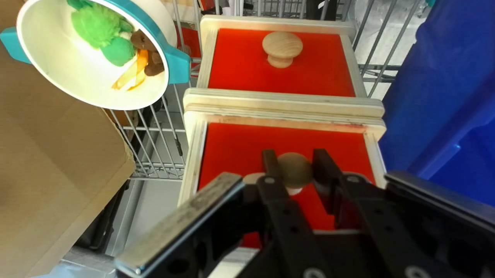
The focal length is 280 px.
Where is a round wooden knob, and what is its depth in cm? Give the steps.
Position in the image: (282, 43)
Endpoints: (268, 61), (292, 33)
Apparent size = √((292 − 268)² + (61 − 33)²) = 37 px
Physical size ≈ 3.0 cm
Depth = focal length × physical size / apparent size = 280 × 3.0 / 37 = 22.7 cm
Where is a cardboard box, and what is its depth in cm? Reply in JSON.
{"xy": [67, 165], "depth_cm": 36.2}
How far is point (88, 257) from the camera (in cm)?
79.2
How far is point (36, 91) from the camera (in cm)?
30.2
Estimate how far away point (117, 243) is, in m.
0.949
